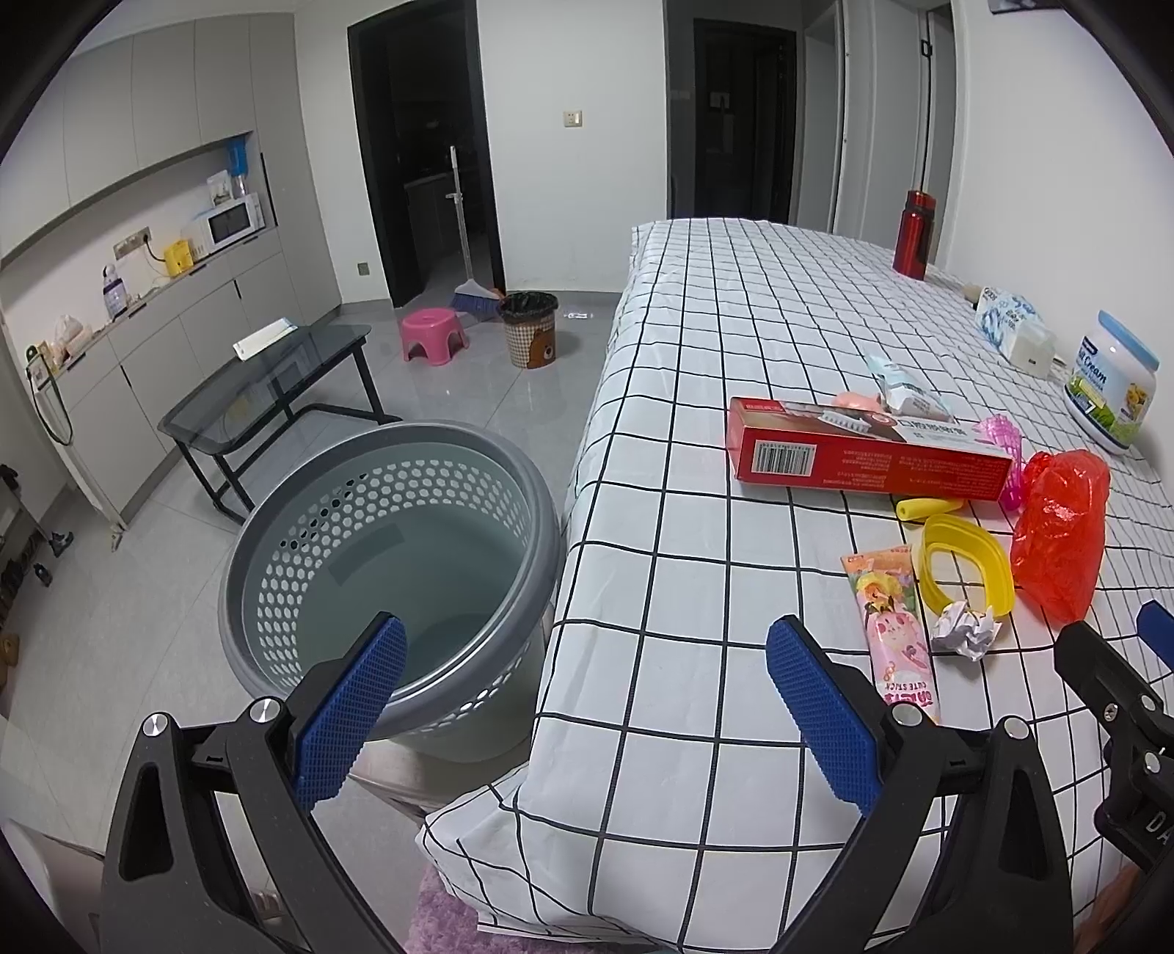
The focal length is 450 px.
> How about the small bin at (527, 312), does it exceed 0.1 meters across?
yes
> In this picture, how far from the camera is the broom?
around 2.08 meters
